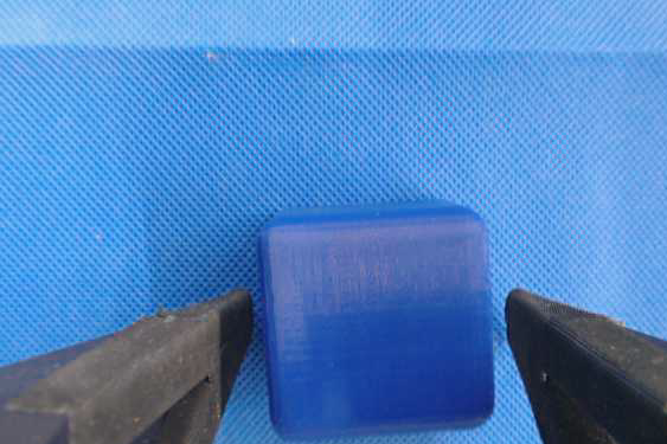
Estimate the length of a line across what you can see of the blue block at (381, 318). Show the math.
True span: about 4.2 cm
Endpoints: (264, 328), (492, 310)
Span in pixels = sqrt((492 - 264)^2 + (328 - 310)^2) = 229 px
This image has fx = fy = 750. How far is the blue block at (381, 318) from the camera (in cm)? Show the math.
Depth = focal length * true span / span in pixels = 750 * 4.2 / 229 = 13.8 cm
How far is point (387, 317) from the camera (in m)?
0.137
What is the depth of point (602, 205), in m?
0.176
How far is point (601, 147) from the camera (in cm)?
17.4
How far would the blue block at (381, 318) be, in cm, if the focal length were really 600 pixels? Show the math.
Depth = focal length * true span / span in pixels = 600 * 4.2 / 229 = 11.0 cm
